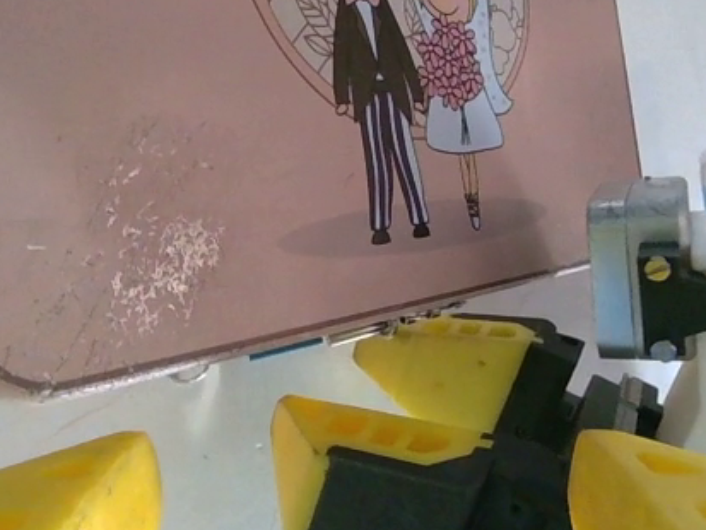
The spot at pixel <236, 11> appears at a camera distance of 0.148 m.
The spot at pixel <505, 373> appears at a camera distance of 0.221 m.
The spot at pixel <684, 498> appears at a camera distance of 0.071 m.
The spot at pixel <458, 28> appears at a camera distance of 0.199 m.
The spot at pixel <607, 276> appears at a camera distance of 0.175 m.
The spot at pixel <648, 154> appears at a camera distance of 0.462 m.
